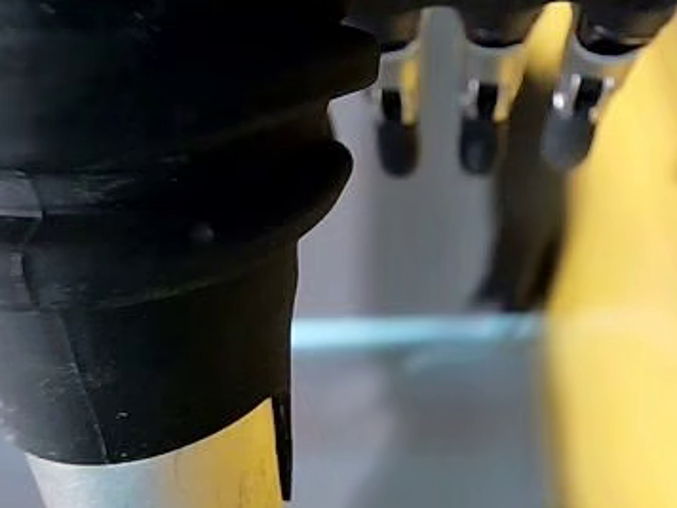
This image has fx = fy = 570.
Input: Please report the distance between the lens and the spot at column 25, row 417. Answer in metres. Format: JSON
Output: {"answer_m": 0.08}
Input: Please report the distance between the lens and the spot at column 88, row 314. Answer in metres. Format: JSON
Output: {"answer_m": 0.07}
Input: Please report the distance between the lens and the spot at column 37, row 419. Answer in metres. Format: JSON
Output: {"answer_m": 0.08}
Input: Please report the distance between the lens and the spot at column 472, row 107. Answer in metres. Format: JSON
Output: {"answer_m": 0.16}
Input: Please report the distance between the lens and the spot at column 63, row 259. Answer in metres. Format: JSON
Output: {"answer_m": 0.06}
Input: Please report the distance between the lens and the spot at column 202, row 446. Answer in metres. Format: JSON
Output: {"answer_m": 0.08}
